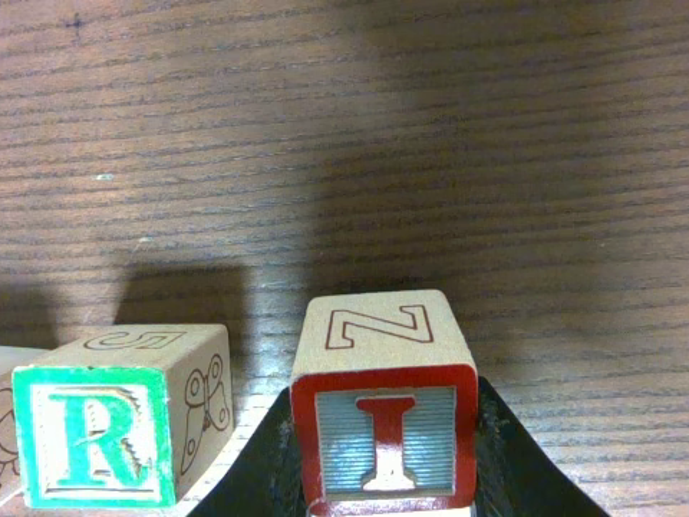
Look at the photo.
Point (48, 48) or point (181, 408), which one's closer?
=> Point (181, 408) sits closer.
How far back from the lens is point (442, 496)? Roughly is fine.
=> Roughly 8 centimetres.
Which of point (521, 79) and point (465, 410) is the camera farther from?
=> Point (521, 79) is farther.
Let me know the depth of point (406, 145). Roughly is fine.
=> Estimated at 10 centimetres.
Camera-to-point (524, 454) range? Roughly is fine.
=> That's 6 centimetres.
